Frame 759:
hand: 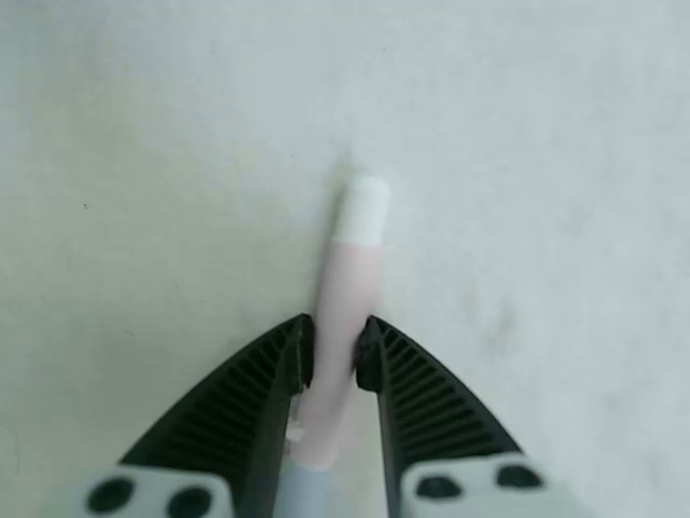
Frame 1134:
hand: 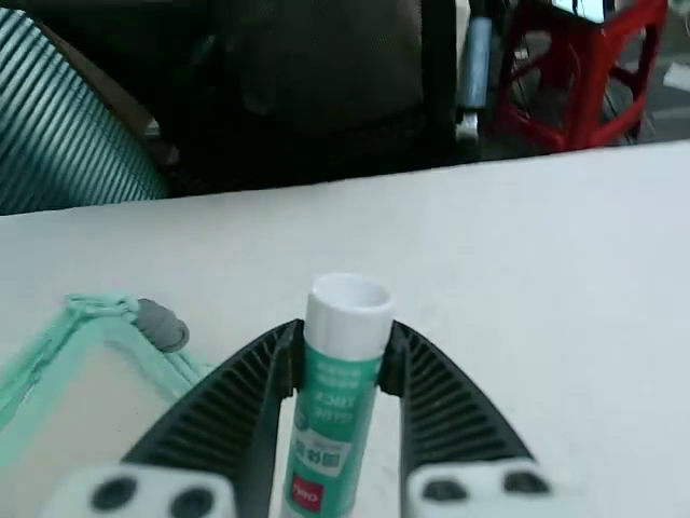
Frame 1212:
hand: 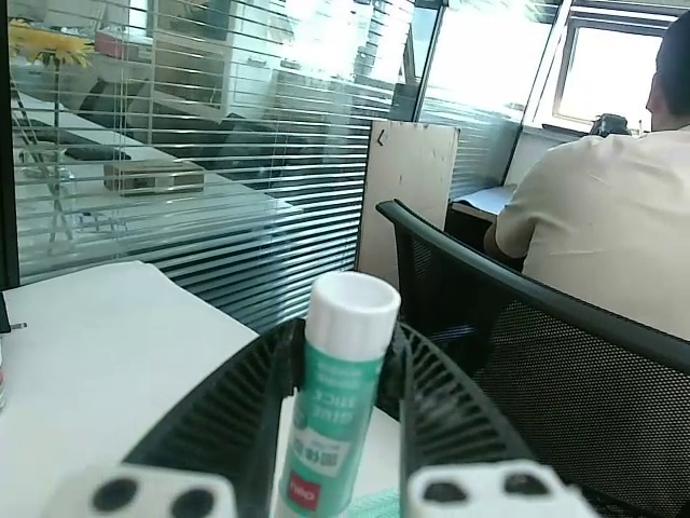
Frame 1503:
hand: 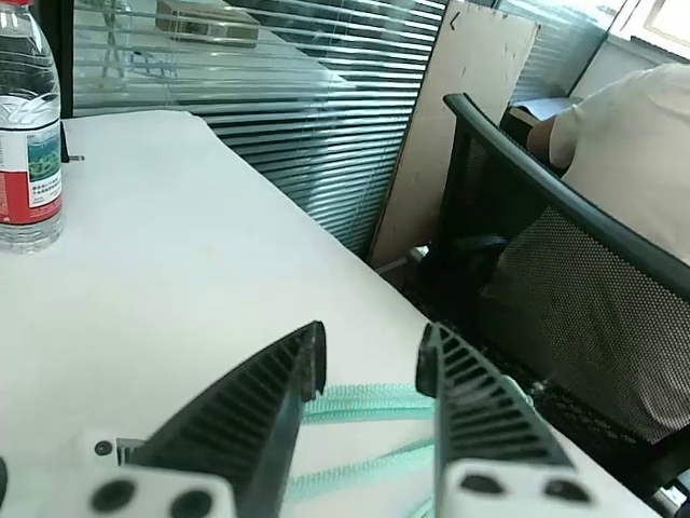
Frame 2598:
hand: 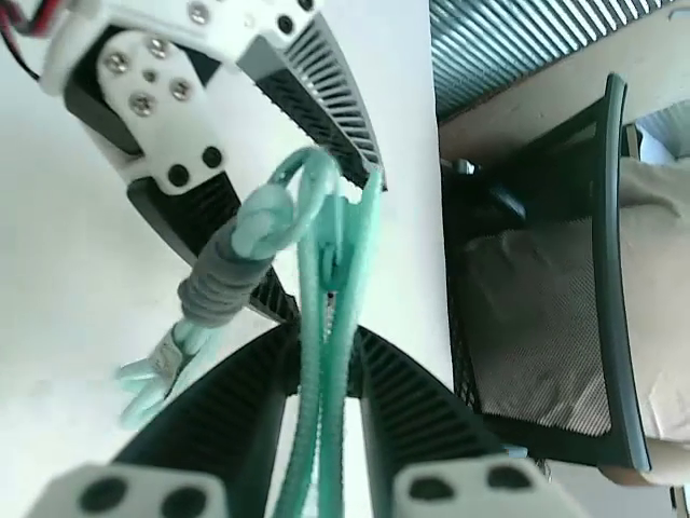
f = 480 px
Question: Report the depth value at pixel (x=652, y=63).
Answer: 109.1 centimetres

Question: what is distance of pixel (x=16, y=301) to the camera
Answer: 27.9 centimetres

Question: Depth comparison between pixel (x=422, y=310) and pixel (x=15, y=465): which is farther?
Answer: pixel (x=422, y=310)

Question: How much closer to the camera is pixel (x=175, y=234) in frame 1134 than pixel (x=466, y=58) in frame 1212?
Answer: 86.5 centimetres

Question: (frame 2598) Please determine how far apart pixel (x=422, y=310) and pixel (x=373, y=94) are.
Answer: 24.6 centimetres

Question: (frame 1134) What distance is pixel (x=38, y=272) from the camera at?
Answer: 49.0 centimetres

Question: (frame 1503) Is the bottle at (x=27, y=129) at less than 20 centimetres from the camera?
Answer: no

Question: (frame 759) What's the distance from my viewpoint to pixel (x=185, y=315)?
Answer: 17.0 centimetres

